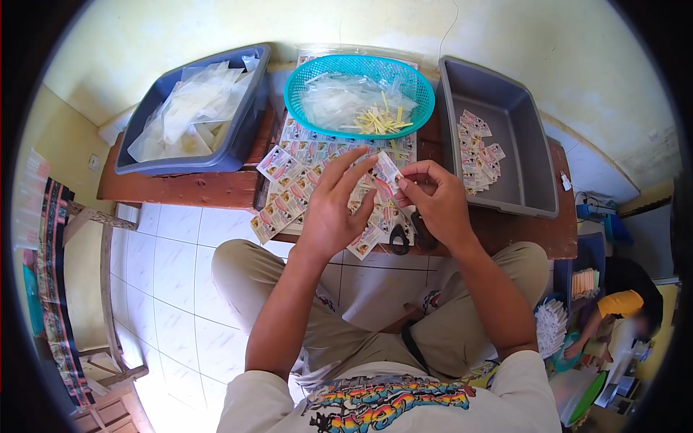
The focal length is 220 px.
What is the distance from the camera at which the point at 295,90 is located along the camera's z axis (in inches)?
16.60

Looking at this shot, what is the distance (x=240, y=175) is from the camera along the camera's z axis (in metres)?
0.491

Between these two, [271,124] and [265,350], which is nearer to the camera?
[265,350]

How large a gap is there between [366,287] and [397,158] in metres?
0.458

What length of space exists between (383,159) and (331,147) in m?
0.205

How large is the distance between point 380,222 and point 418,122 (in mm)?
229

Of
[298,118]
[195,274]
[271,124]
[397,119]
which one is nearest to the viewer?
[298,118]

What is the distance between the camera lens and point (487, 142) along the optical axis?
0.503 metres

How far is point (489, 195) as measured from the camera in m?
0.479

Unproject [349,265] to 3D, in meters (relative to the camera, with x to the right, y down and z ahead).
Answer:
(-0.002, 0.139, 0.763)

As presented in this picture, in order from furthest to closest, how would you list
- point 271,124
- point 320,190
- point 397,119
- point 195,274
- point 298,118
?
point 195,274, point 271,124, point 397,119, point 298,118, point 320,190

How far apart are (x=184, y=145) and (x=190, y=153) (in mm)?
36

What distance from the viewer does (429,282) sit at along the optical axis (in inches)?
29.30

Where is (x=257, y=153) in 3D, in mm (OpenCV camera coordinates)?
(-233, -180, 503)

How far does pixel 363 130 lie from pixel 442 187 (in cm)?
23.7

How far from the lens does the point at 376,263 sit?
76.7 cm

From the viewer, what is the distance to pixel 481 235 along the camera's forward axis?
1.529 ft

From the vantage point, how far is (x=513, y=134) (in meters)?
0.501

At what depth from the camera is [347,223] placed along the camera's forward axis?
11.41 inches

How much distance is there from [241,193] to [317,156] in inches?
8.04

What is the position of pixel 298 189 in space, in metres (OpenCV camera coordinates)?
(-0.113, -0.078, 0.474)

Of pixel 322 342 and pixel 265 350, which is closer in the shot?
pixel 265 350

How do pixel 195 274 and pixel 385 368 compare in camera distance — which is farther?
pixel 195 274
